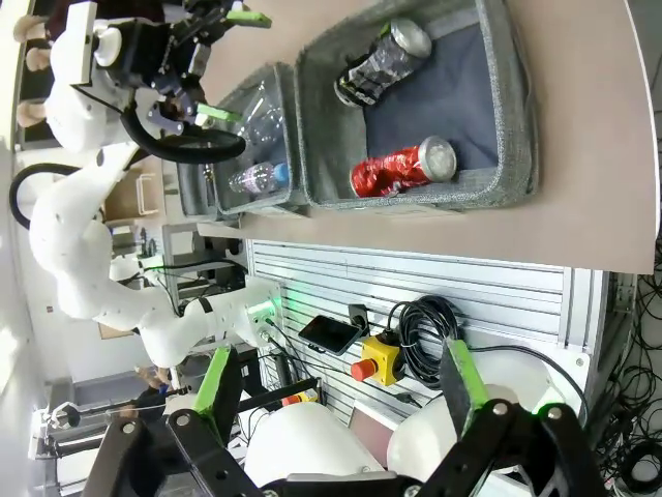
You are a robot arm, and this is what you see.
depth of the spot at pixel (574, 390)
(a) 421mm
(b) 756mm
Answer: a
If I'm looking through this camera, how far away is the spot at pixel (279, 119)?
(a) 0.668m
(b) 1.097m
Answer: a
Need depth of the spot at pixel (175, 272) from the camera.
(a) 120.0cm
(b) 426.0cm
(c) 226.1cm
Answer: c
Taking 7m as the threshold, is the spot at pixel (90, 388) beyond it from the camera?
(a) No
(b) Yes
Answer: a
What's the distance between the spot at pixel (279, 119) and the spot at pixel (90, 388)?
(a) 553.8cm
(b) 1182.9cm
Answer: a
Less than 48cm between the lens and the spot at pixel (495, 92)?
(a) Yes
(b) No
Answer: a
